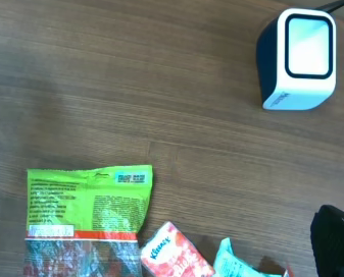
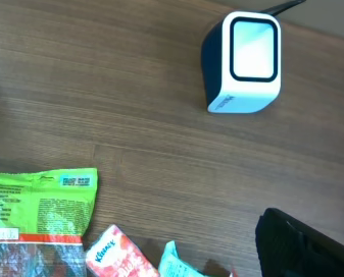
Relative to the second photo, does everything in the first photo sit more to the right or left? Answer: right
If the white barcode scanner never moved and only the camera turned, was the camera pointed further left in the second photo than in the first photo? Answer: no
